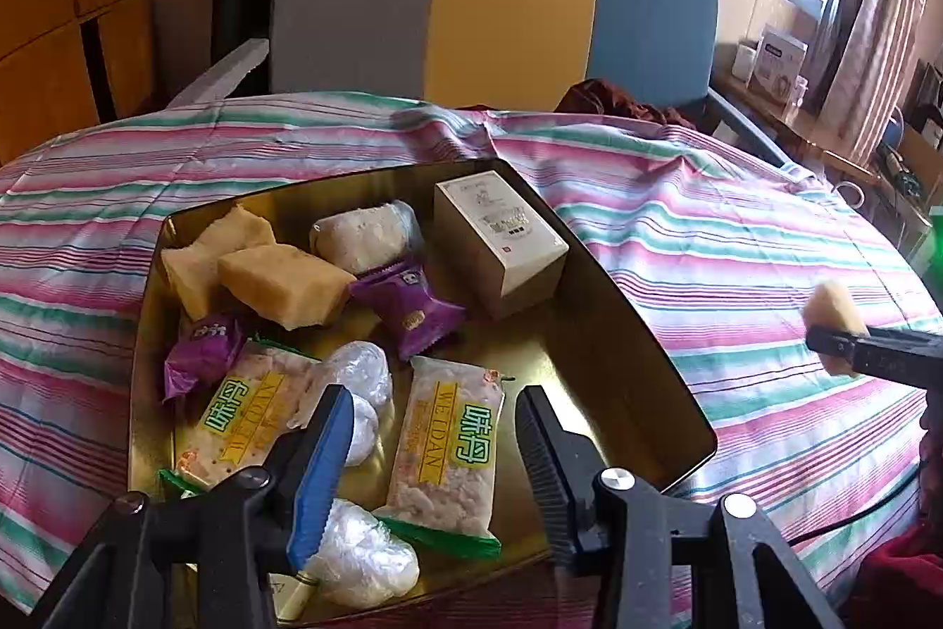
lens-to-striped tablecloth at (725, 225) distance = 0.421 meters.
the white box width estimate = 0.065 meters.
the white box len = 0.107 meters.
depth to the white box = 0.269 meters.
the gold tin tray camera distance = 0.237 meters.
